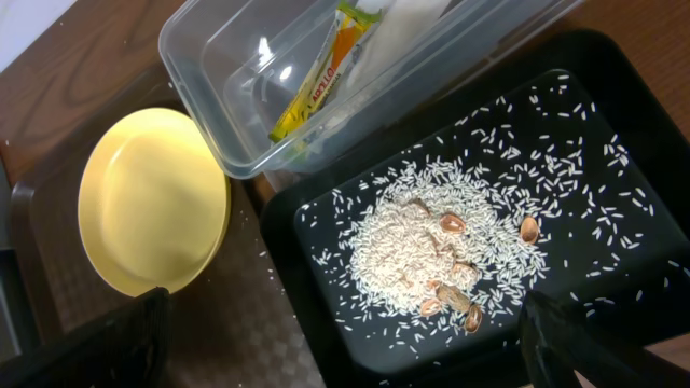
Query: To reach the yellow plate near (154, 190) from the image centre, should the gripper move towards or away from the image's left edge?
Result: Towards
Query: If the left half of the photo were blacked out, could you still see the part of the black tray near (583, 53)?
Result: Yes
